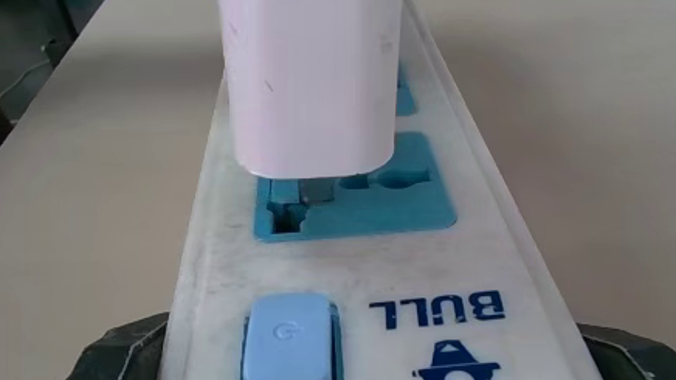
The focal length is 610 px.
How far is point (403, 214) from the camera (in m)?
0.10
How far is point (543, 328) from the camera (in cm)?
7.5
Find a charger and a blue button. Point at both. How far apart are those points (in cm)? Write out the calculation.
Charger: at (309, 36), depth ~ 7.0 cm
Blue button: at (289, 355), depth ~ 7.2 cm
Difference in the image plane ~ 3.7 cm
Depth difference = 7.2 - 7.0 = 0.2 cm
Distance = sqrt(difference in the image plane**2 + depth difference**2) = sqrt(3.7**2 + 0.2**2) = 3.7 cm
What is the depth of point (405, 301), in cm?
8.1
